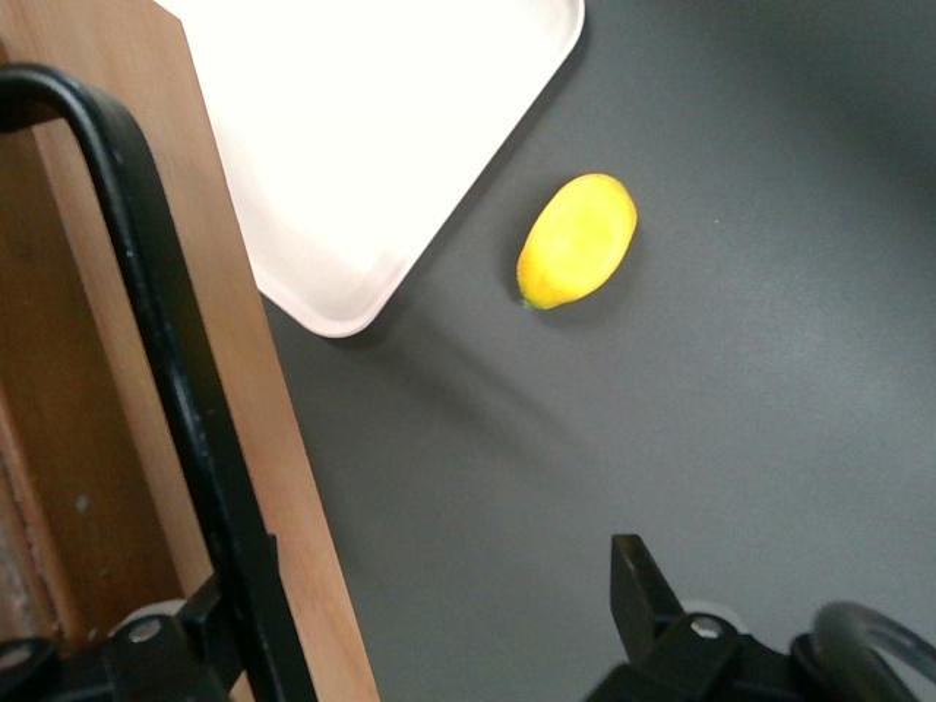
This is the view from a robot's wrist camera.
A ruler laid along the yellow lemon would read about 85 mm.
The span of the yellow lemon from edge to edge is 53 mm.
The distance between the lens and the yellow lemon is 314 mm.
